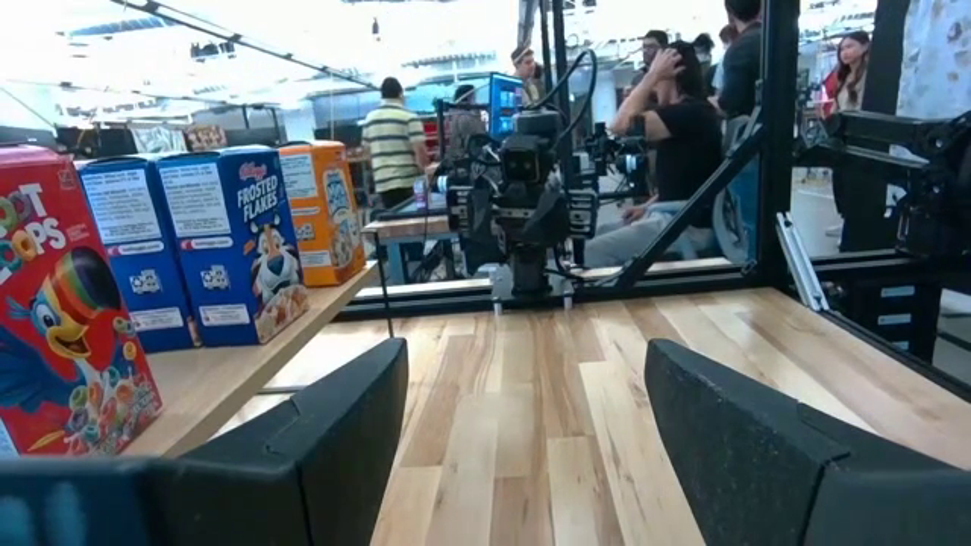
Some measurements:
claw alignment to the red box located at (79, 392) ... Left 0.172 m / down 0.053 m
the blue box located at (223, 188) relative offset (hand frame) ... Left 0.167 m / up 0.006 m / forward 0.192 m
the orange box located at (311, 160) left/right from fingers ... Left 0.147 m
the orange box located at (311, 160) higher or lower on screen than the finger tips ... Higher
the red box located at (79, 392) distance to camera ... 0.192 m
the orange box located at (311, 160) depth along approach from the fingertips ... 0.287 m
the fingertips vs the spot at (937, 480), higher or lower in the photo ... Higher
